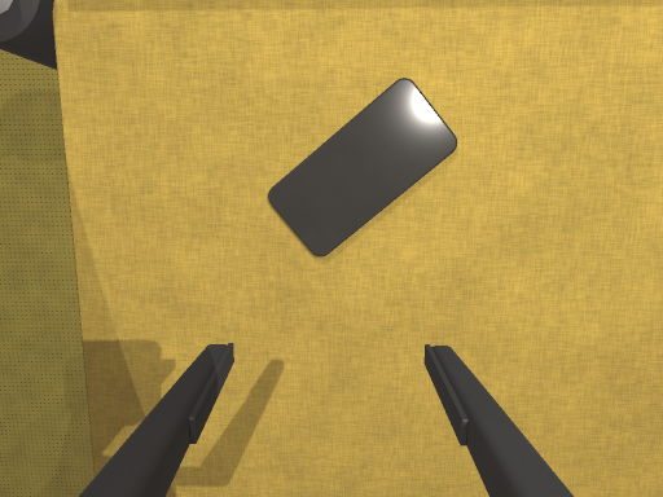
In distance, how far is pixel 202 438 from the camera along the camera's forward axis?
0.436 metres

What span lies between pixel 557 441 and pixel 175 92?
47.1 cm

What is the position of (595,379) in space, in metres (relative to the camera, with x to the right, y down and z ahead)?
(0.243, 0.121, 0.414)

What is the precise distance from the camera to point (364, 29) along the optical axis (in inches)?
14.64

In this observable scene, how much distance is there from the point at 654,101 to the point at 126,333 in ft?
1.658

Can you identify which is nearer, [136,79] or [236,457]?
[136,79]

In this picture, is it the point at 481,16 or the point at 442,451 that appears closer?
the point at 481,16

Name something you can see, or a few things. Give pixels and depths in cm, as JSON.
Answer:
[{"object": "phone", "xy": [363, 167], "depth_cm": 38.2}]

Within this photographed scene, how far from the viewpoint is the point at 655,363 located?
41.0cm

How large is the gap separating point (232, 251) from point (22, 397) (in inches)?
46.44

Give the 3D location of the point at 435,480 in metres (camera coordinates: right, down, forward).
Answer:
(0.101, 0.225, 0.435)

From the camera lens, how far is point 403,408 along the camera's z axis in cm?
42.4

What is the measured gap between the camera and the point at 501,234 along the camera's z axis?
1.297ft

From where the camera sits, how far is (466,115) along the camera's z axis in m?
0.380

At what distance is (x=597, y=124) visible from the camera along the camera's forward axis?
1.241 feet

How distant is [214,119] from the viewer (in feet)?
1.271

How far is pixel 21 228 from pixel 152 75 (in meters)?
0.999
